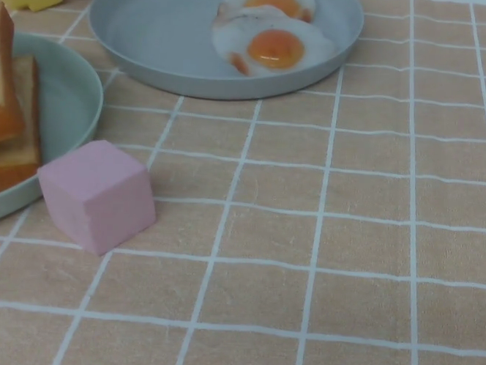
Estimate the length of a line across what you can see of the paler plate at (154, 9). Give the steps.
Actual span ≈ 17.9 cm
Opposite edges: (93, 32), (360, 32)
Span in the image = 360 − 93 = 267 px
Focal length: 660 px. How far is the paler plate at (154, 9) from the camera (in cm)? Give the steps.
Distance = focal length × actual span / span in the image = 660 × 17.9 / 267 = 44.2 cm
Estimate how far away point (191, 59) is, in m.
0.446
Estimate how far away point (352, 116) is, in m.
0.412
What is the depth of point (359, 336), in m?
0.288
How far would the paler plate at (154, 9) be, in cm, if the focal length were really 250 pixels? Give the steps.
Distance = focal length × actual span / span in the image = 250 × 17.9 / 267 = 16.8 cm
